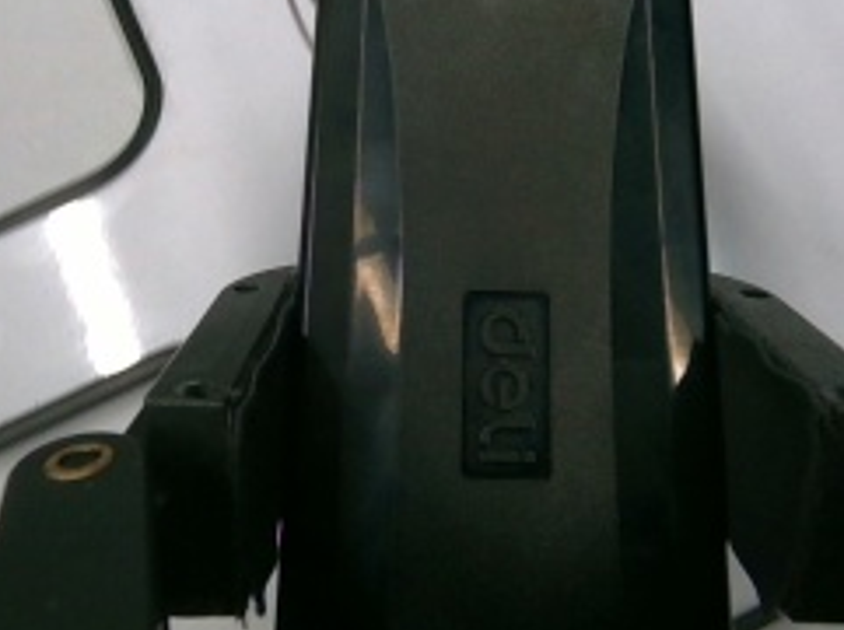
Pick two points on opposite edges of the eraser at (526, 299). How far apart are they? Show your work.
Actual size ~ 4.2 cm
Opposite edges: (302, 299), (705, 299)
Size in pixels = 705 - 302 = 403 px
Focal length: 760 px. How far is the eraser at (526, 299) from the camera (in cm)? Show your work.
Depth = focal length * actual size / size in pixels = 760 * 4.2 / 403 = 7.9 cm
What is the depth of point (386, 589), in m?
0.073
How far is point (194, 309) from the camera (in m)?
0.142
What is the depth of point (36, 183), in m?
0.154
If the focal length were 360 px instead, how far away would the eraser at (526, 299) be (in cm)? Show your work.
Depth = focal length * actual size / size in pixels = 360 * 4.2 / 403 = 3.8 cm
